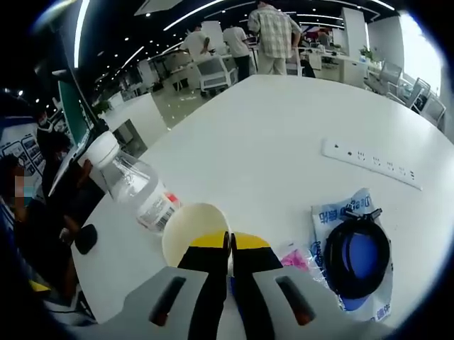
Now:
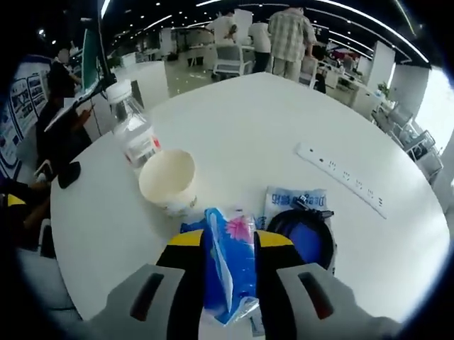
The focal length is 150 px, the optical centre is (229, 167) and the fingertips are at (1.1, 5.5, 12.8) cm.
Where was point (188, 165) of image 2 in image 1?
[216, 219]
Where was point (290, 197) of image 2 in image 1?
[337, 210]
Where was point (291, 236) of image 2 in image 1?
[350, 251]
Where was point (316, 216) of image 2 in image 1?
[368, 220]
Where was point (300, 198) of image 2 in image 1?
[347, 207]
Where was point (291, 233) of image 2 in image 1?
[349, 247]
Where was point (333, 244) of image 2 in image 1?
[388, 240]
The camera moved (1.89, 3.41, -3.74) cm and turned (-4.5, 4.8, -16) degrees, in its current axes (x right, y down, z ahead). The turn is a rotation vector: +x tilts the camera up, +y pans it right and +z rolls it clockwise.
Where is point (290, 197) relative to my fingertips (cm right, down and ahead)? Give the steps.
In image 1: (337, 210)
Lens distortion: too large to triangulate
Depth ≈ 20.6 cm
Right of the camera ≈ 9.1 cm
Down from the camera ≈ 4.4 cm
From the fingertips = (right, down, depth) − fingertips = (9.1, 4.4, 20.6) − (1.1, 5.5, 12.8) = (8.0, -1.1, 7.8) cm
Between the fingers? no
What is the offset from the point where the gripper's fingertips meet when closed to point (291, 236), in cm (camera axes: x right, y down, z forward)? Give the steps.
In image 1: (350, 251)
Lens distortion: too large to triangulate
Depth ≈ 16.6 cm
Right of the camera ≈ 7.9 cm
Down from the camera ≈ 8.8 cm
From the fingertips = (right, down, depth) − fingertips = (7.9, 8.8, 16.6) − (1.1, 5.5, 12.8) = (6.8, 3.3, 3.8) cm
Between the fingers? no
